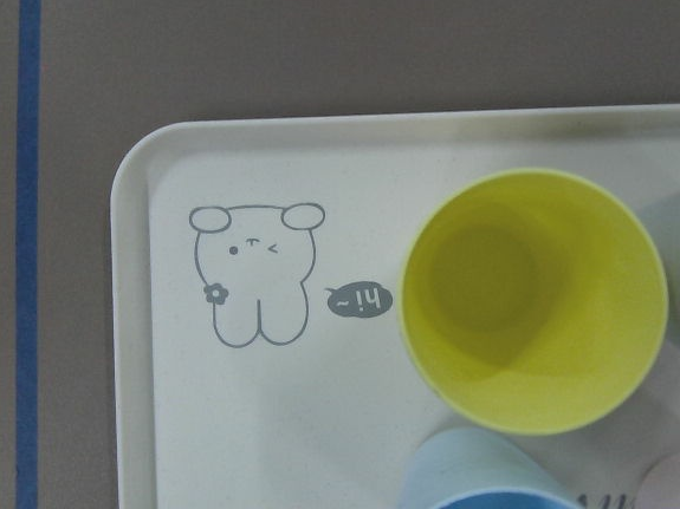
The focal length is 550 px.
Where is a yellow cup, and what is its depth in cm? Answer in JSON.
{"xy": [533, 285], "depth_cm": 23.2}
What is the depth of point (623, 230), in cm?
15.9
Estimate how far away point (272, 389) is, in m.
0.239
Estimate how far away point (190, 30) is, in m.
0.245
